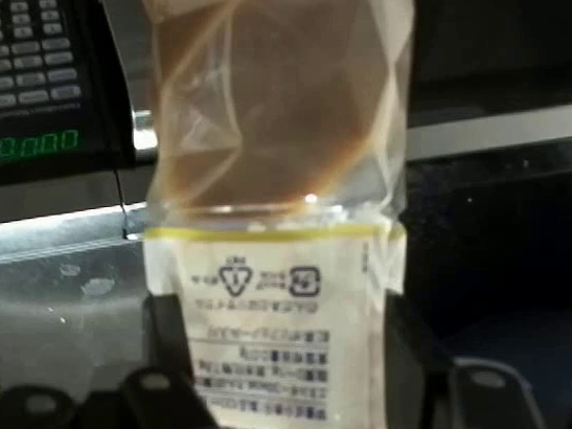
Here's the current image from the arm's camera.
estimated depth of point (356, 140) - 16 cm
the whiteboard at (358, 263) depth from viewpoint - no whiteboard visible
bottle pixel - (277, 159)
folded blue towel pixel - can't see any folded blue towel
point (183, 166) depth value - 17 cm
